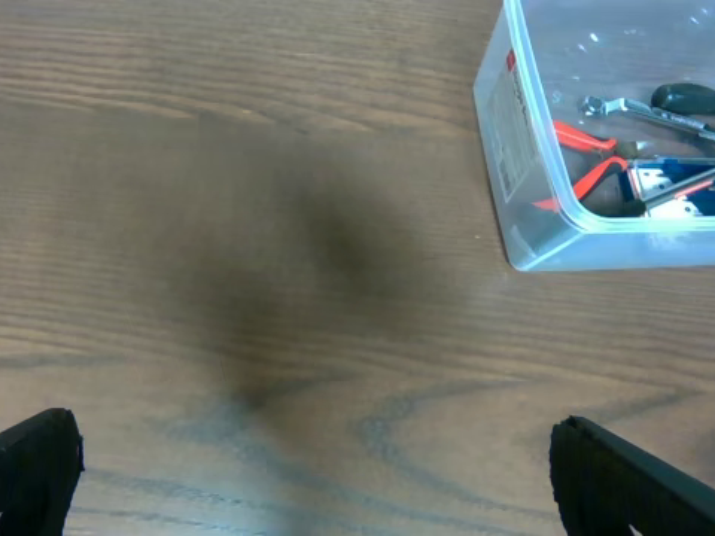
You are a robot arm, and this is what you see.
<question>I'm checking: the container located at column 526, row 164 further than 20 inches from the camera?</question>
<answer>no</answer>
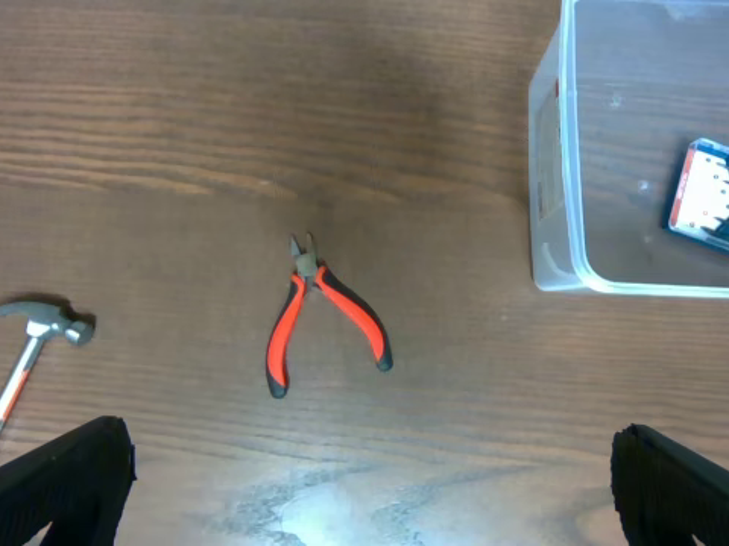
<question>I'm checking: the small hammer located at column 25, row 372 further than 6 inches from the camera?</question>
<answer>yes</answer>
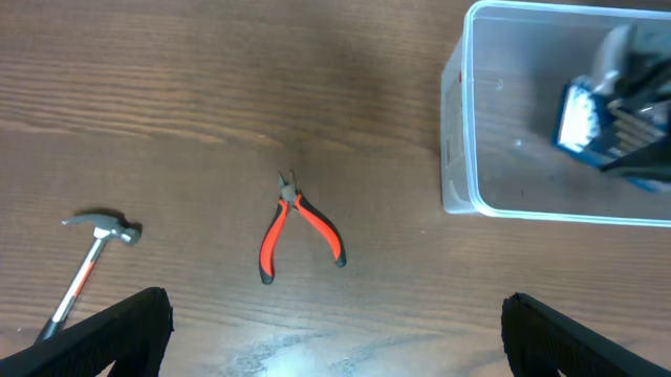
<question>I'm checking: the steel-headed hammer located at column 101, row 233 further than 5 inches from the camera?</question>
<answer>yes</answer>
